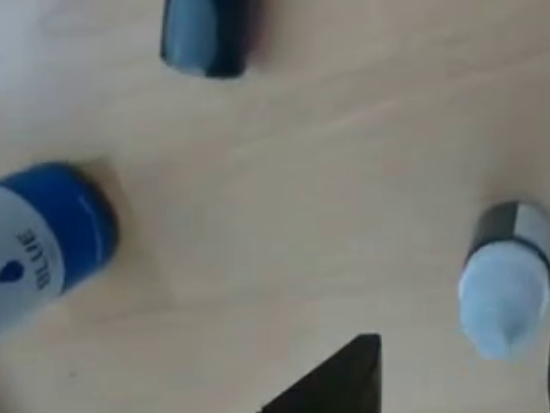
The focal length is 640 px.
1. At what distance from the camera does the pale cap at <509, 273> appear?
~0.125 metres.
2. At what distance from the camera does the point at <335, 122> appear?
~0.153 metres.
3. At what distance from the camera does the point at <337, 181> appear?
~0.158 metres.
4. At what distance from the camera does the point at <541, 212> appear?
~0.141 metres.
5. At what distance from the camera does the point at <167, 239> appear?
~0.184 metres.
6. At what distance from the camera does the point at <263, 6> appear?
~0.150 metres.
